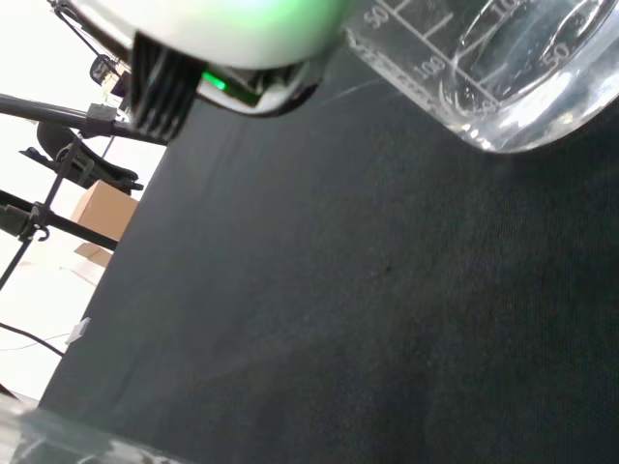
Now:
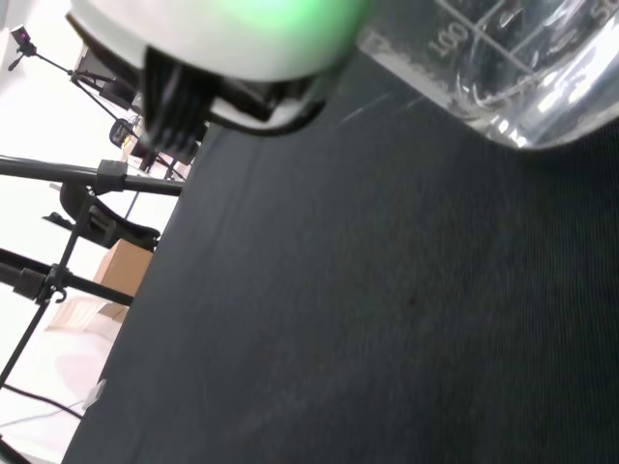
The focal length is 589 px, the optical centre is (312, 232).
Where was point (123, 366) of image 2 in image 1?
[108, 306]
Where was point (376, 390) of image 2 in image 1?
[352, 340]
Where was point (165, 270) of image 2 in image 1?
[152, 218]
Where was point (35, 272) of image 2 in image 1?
[19, 209]
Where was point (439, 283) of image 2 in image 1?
[412, 256]
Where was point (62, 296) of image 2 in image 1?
[45, 234]
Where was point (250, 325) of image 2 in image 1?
[240, 278]
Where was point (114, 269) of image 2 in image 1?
[91, 209]
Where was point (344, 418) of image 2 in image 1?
[323, 362]
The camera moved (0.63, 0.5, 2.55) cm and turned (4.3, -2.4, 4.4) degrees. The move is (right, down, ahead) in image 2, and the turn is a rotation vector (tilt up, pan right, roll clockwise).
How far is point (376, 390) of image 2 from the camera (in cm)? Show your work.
In image 1: (352, 340)
Lens distortion: small
With the camera's turn undone = (352, 340) rotated by (-4.3, 2.4, -4.4) degrees = (388, 382)
Shift in x = 388 - 376 = 12 px
Pixels from centre = 388 - 312 = 76 px
Depth = (focal length * move right - pixels from centre * move ahead) / shift = (589 * 0.63 - 76 * 2.55) / 12 = (371.07 - 193.8) / 12 = 177.27 / 12 = 14.8 cm
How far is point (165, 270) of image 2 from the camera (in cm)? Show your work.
In image 1: (152, 218)
Lens distortion: small
With the camera's turn undone = (152, 218) rotated by (-4.3, 2.4, -4.4) degrees = (179, 273)
Shift in x = 179 - 165 = 14 px
Pixels from centre = 179 - 312 = -133 px
Depth = (focal length * move right - pixels from centre * move ahead) / shift = (589 * 0.63 - (-133) * 2.55) / 14 = (371.07 - (-339.15)) / 14 = 710.22 / 14 = 50.7 cm
